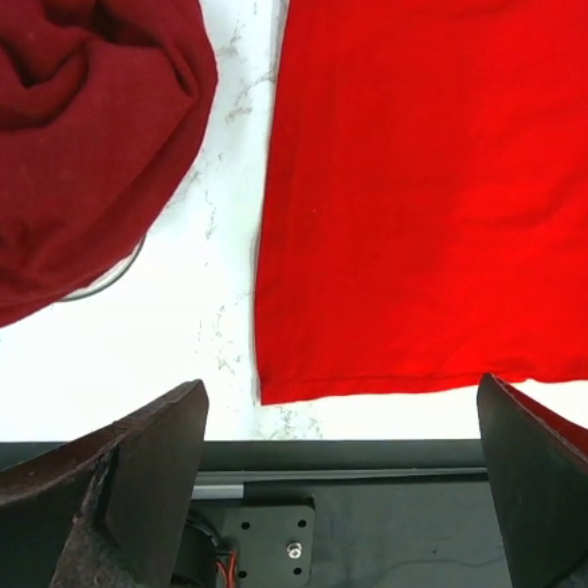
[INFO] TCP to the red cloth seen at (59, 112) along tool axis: 8.2 centimeters
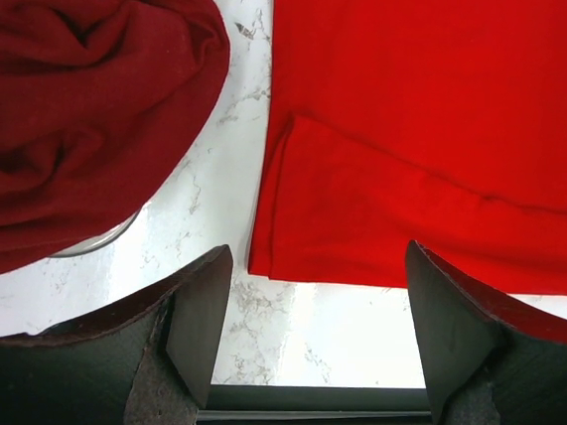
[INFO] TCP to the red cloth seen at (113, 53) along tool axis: 7.5 centimeters
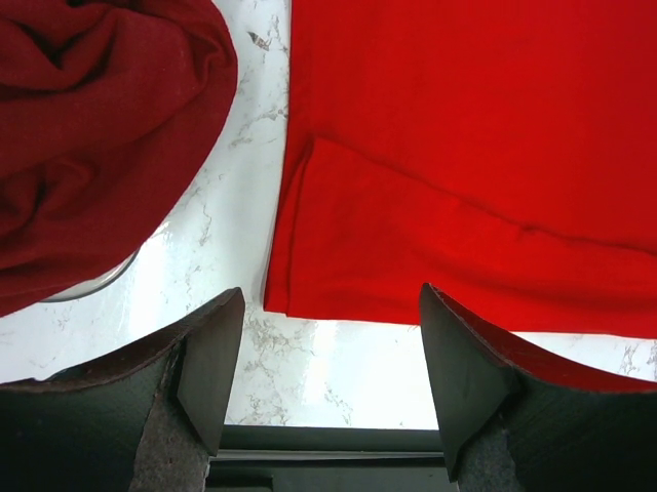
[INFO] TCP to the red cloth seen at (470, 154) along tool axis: 18.4 centimeters
